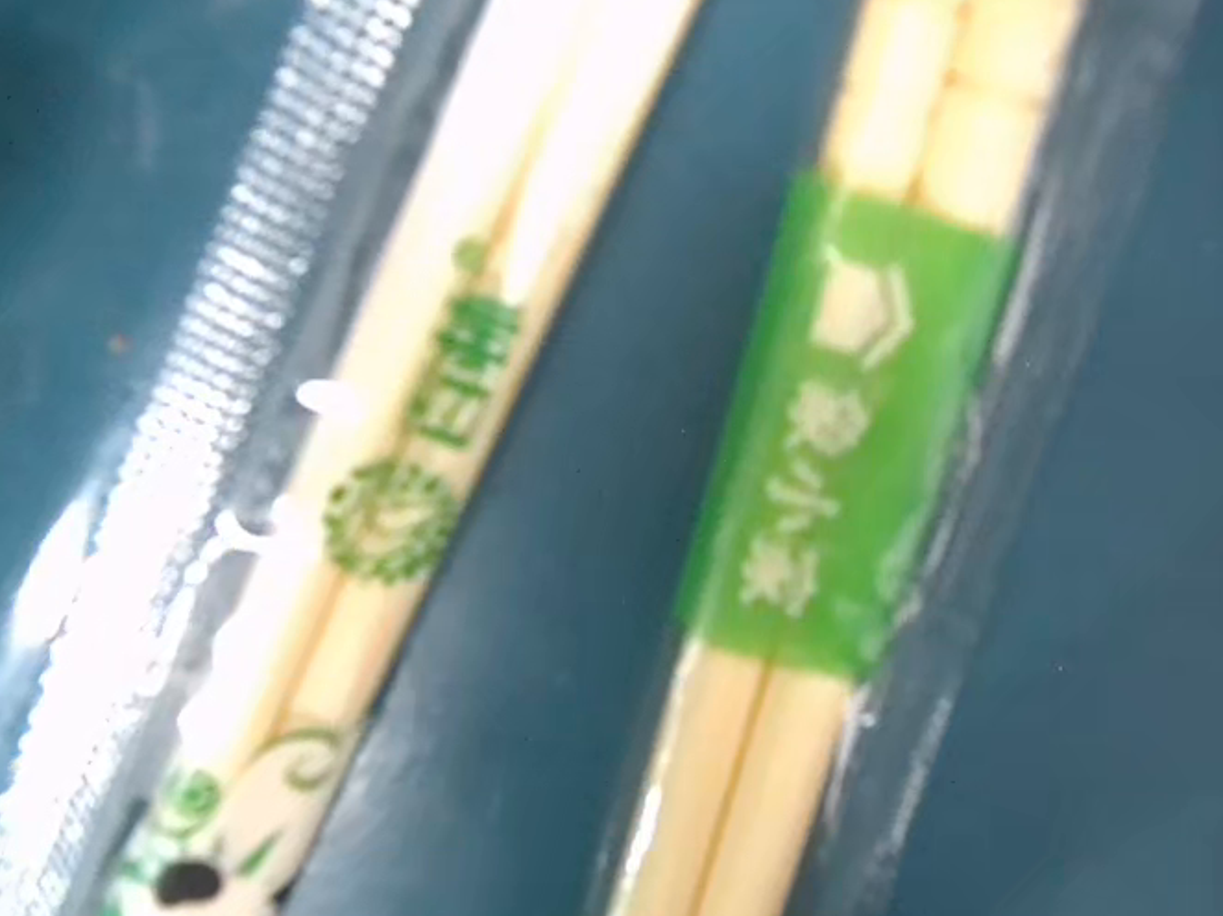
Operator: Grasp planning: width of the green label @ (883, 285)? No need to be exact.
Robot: My estimate is 13 mm.
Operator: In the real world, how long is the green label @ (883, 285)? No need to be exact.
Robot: About 27 mm.
